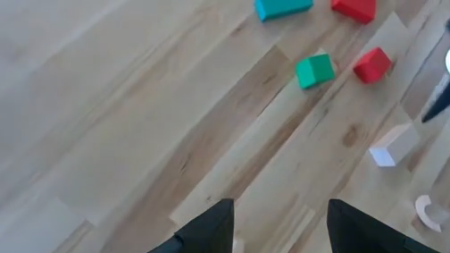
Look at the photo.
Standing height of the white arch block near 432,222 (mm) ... 26
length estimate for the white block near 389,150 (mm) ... 70
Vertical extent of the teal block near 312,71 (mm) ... 30
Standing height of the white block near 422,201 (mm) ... 23
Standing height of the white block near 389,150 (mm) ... 28
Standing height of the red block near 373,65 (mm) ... 30
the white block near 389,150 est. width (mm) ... 38
